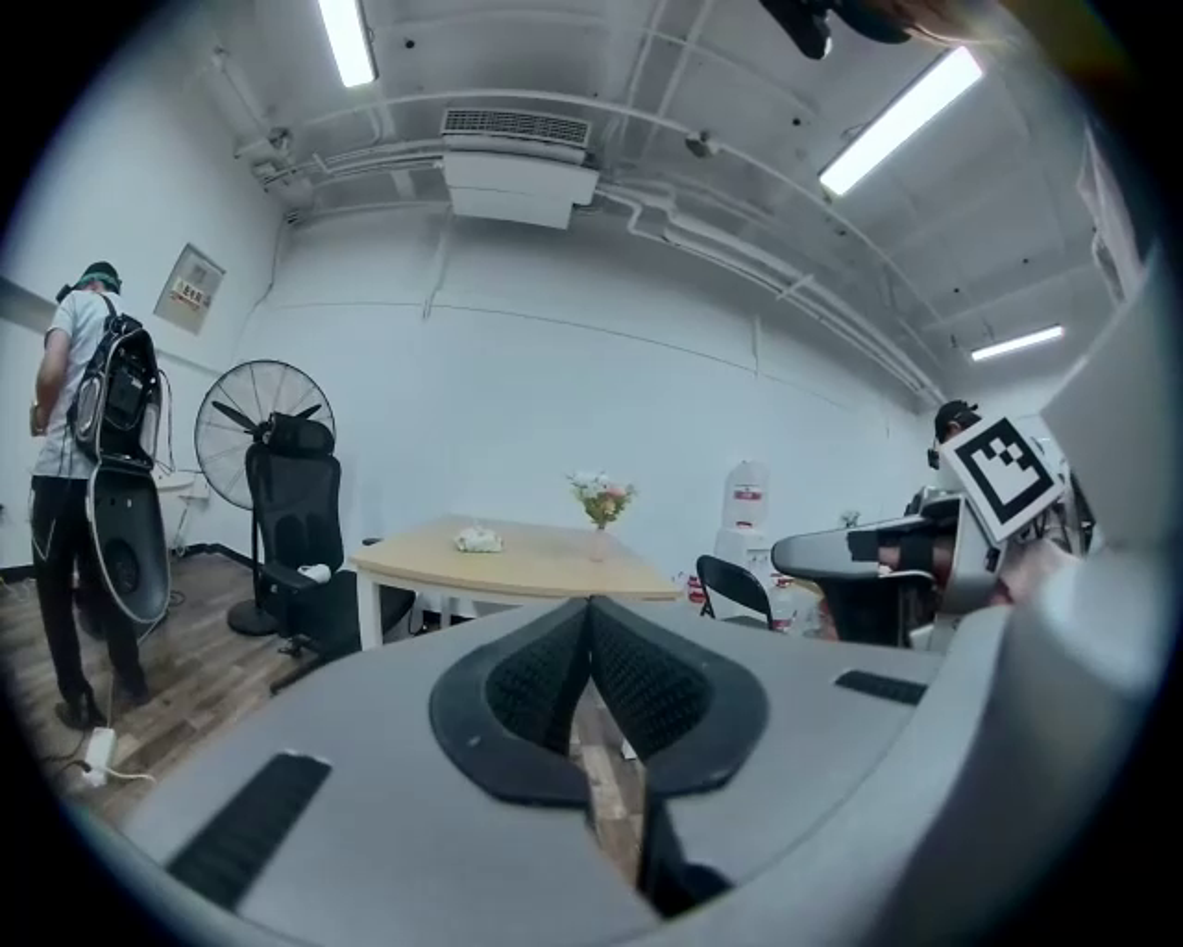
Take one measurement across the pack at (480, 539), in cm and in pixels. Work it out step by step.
Physical size ≈ 16.2 cm
Edge pixels: (455, 539), (501, 539)
Size in pixels = 501 - 455 = 46 px
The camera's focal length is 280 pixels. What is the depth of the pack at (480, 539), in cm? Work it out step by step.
Depth = focal length × physical size / size in pixels = 280 × 16.2 / 46 = 98.6 cm
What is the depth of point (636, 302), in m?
1.90
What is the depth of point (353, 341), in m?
1.49
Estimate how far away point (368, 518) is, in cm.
148.5
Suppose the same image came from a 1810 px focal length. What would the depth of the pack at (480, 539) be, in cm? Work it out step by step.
Depth = focal length × physical size / size in pixels = 1810 × 16.2 / 46 = 637.4 cm
